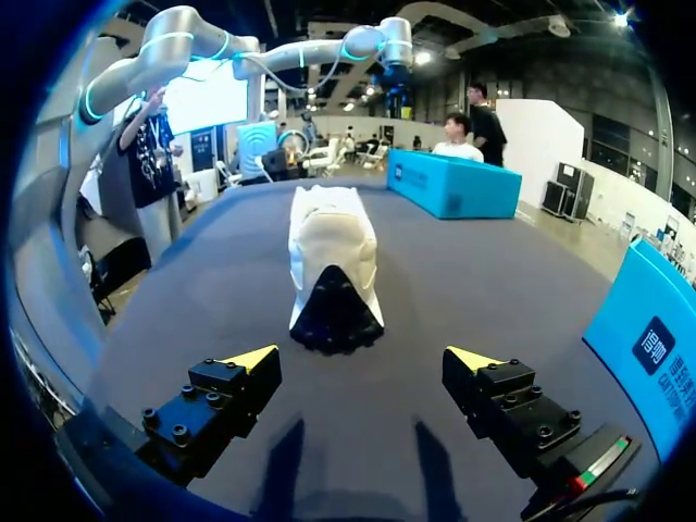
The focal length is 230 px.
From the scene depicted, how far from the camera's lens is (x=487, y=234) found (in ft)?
1.515

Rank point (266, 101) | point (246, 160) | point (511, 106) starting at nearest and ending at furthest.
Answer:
point (246, 160), point (511, 106), point (266, 101)

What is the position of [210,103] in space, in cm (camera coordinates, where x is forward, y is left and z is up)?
(116.2, 121.8, 130.7)

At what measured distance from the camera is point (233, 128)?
362.5 centimetres

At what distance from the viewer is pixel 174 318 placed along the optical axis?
213mm

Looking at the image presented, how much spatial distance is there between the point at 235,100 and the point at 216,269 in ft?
6.076

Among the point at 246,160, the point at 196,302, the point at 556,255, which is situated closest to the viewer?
the point at 196,302

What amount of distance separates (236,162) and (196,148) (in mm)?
1332

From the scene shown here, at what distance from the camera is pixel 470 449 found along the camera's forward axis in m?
0.116

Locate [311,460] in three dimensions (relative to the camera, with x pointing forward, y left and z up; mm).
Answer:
(113, 36, -134)

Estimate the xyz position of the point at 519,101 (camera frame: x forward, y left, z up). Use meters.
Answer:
(3.418, -3.763, 3.993)

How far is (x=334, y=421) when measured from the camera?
14.3cm

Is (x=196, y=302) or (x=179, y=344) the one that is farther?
(x=196, y=302)

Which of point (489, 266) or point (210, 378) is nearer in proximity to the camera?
point (210, 378)

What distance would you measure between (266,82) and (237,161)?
2.751m

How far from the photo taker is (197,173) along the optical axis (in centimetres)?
336.5

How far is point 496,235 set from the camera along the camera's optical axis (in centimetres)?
45.9

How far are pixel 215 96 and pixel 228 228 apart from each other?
5.617 ft

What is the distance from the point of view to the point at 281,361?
187 mm

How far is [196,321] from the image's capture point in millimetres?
215

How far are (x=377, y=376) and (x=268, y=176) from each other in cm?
292.9

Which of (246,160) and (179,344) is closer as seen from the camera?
(179,344)

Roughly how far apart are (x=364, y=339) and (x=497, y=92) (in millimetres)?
6970
